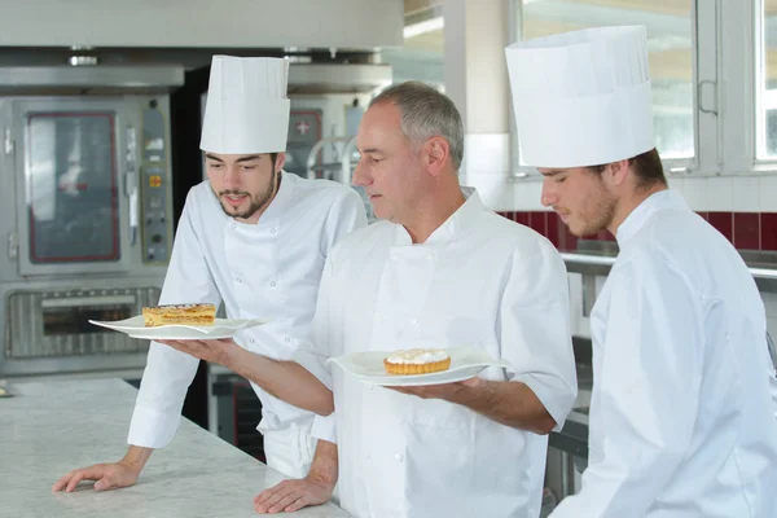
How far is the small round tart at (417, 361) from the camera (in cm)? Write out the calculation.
Edge pixels: (383, 365), (451, 358)
Actual span ≈ 10.4 cm
Apparent span = √((451 − 383)² + (365 − 358)²) = 68 px
Focal length ≈ 1140 px
Distance = focal length × actual span / apparent span = 1140 × 10.4 / 68 = 174.4 cm
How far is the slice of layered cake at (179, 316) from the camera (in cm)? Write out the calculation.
Edge pixels: (142, 315), (216, 314)
Actual span ≈ 13.4 cm
Apparent span = √((216 − 142)² + (315 − 314)²) = 74 px
Distance = focal length × actual span / apparent span = 1140 × 13.4 / 74 = 206.4 cm
